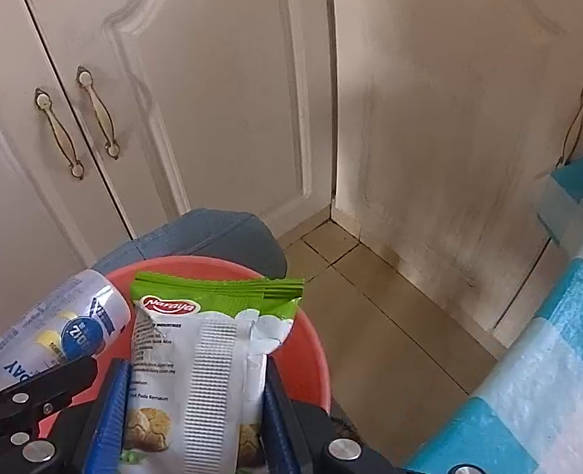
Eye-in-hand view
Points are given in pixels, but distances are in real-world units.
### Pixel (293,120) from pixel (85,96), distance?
34.6 cm

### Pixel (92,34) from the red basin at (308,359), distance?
38.1 cm

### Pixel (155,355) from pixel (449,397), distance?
73.4 cm

